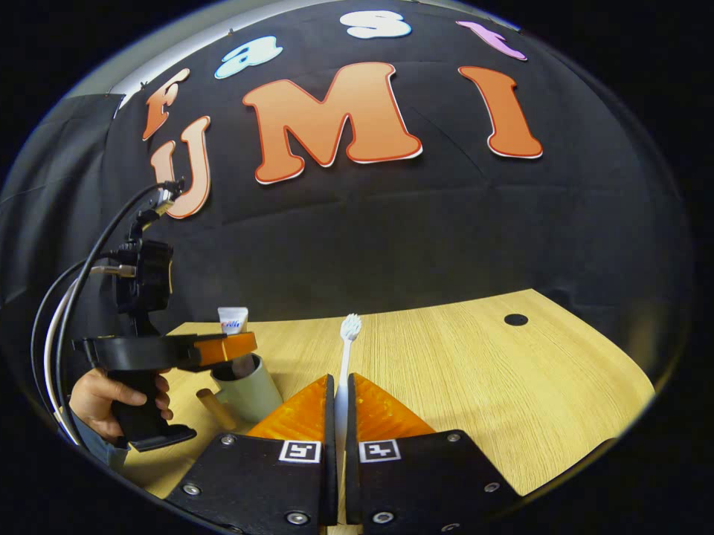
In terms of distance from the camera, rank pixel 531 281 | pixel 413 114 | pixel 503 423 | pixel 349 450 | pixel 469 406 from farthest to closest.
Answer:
pixel 531 281 → pixel 413 114 → pixel 469 406 → pixel 503 423 → pixel 349 450

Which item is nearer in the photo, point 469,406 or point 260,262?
point 469,406

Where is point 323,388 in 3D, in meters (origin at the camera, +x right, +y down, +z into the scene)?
(-0.018, 0.079, 0.119)

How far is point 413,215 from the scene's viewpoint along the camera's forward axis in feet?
1.471

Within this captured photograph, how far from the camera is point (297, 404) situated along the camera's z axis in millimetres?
98

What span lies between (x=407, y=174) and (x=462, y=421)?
0.459m

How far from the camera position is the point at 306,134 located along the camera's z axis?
0.413m

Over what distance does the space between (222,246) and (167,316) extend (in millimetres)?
465

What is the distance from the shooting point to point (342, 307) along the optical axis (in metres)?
0.542

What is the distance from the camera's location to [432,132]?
14.83 inches

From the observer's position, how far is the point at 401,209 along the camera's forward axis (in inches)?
17.62

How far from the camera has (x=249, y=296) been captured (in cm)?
57.1

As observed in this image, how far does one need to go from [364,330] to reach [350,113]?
50.1 cm

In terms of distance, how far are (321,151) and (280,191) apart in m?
0.130

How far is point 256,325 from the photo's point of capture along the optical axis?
0.544m

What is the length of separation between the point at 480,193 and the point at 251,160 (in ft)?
1.633

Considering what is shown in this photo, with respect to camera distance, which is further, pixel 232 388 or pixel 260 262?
pixel 260 262

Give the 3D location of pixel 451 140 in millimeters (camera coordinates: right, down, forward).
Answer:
(190, -281, 377)

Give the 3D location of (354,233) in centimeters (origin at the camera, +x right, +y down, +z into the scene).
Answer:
(-0.5, -7.8, 47.8)

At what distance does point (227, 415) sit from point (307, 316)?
14.39 inches

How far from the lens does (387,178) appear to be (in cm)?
42.9

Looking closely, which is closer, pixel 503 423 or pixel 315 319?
pixel 503 423

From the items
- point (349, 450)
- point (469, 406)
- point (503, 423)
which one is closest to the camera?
point (349, 450)
